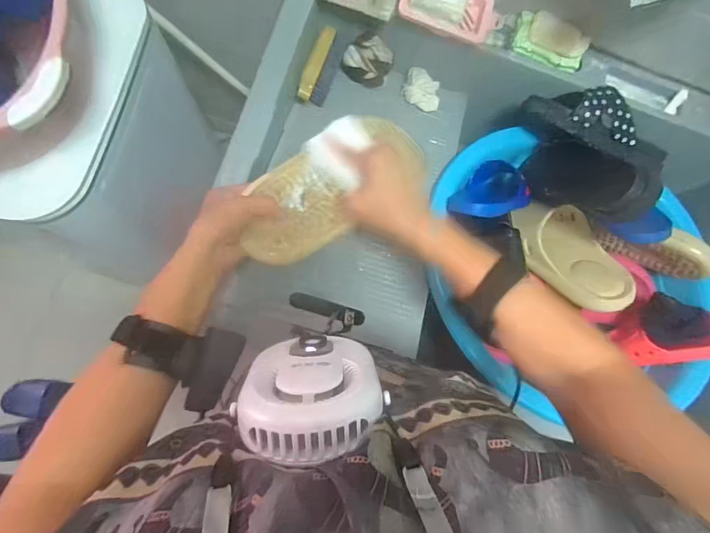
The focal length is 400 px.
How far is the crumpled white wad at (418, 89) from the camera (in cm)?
62.8
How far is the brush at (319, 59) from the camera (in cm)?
58.5
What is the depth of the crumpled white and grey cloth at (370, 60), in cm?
60.4
